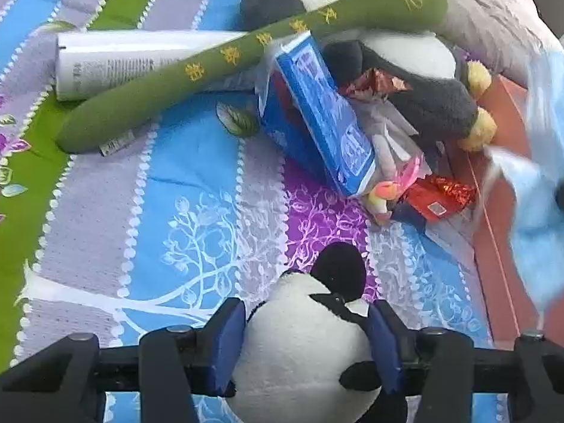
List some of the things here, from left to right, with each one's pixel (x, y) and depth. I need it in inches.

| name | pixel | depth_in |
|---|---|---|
| white cylindrical tube | [88, 63] | 12.9 |
| blue snack package | [301, 108] | 13.9 |
| red candy wrapper | [374, 82] | 16.5 |
| red candy wrapper | [435, 197] | 17.3 |

